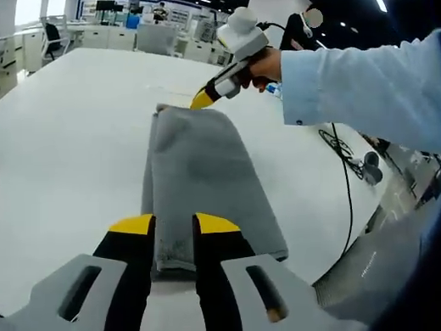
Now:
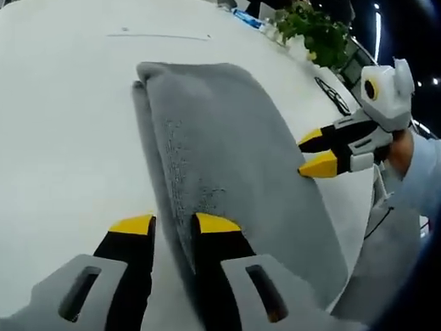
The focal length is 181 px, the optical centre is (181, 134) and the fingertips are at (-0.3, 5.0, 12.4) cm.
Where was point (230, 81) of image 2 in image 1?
[212, 118]
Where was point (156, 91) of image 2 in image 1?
[162, 119]
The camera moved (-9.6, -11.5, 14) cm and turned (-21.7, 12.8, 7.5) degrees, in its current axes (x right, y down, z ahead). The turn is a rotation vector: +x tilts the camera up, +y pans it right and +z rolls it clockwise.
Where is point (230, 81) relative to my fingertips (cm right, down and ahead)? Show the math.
Same point in image 1: (212, 118)
Lens distortion: small
With the camera's turn undone = (212, 118) rotated by (21.7, -12.8, -7.5) degrees = (165, 42)
Shift in x = 165 − 230 = -65 px
Pixels from centre = 165 − 181 = -16 px
Depth = (focal length × move right − pixels from centre × move ahead) ÷ shift = (181 × (-9.6) − (-16) × 14) ÷ (-65) = (-1737.6 − (-224)) ÷ (-65) = -1513.6 ÷ (-65) = 23.3 cm
Right of the camera ≈ 6.7 cm
Down from the camera ≈ -7.3 cm
Offset = (right, down, depth) − fingertips = (6.7, -7.3, 23.3) − (-0.3, 5.0, 12.4) = (7.0, -12.3, 10.9) cm
Between the fingers? no
